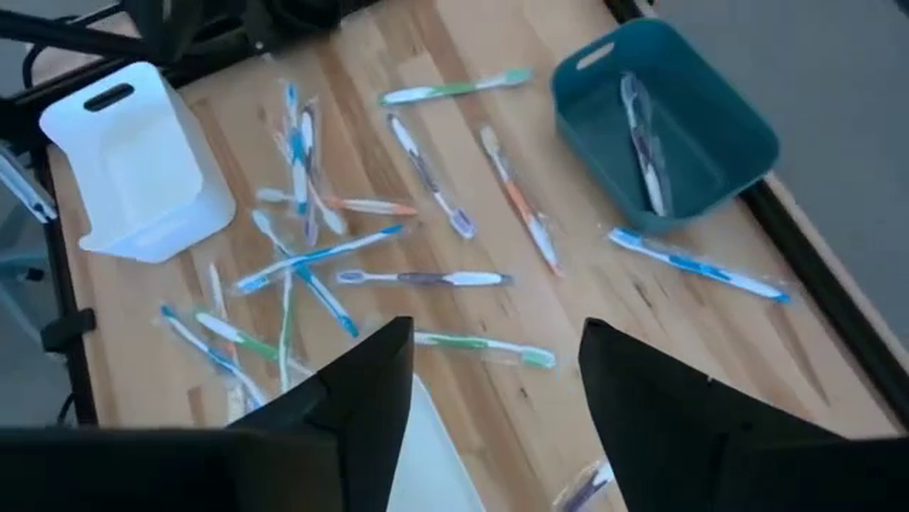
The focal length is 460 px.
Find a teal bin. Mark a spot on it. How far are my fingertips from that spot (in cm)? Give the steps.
Where the fingertips would meet: pixel (499, 337), depth ≈ 10.9 cm
Teal bin: pixel (720, 144), depth ≈ 47.7 cm
Forward = object depth - fingertip depth = 47.7 - 10.9 = 36.8 cm
Right of the fingertips ≈ 26.8 cm
Down from the fingertips ≈ -13.8 cm
Total distance = √(forward² + right² + down²) = √(36.8² + 26.8² + (-13.8)²) = 47.6 cm
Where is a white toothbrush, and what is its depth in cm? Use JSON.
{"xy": [462, 225], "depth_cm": 50.4}
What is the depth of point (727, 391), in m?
0.070
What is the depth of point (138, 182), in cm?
54.4
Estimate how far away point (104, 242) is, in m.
0.474
